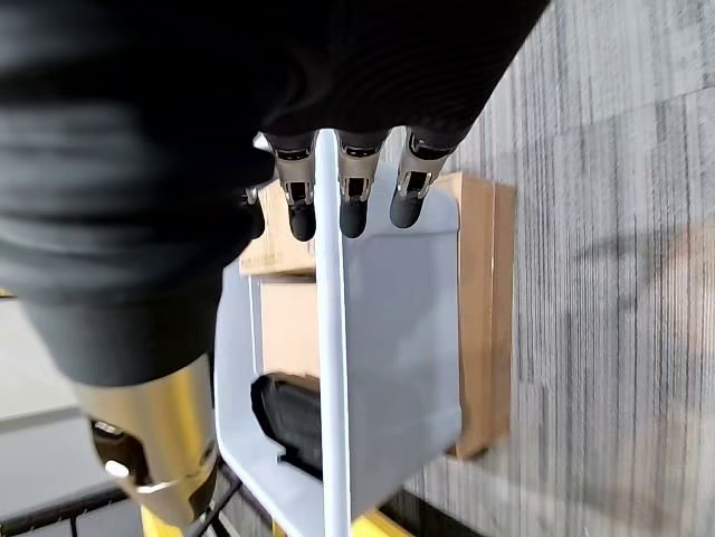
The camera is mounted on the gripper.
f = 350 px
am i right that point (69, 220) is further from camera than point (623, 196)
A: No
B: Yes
A
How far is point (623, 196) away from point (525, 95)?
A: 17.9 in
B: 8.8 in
B
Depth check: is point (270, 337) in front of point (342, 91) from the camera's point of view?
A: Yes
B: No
B
